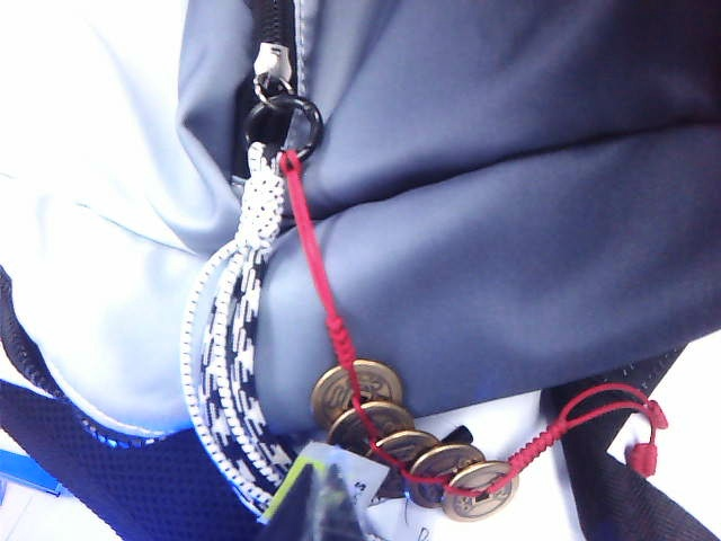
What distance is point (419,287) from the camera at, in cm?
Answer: Roughly 12.8 centimetres.
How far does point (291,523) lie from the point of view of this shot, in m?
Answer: Roughly 0.079 metres.
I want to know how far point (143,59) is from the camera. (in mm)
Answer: Roughly 179 millimetres.
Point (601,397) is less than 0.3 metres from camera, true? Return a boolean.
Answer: True
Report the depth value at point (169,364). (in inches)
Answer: Roughly 5.7 inches.
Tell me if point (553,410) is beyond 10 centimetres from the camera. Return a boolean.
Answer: True
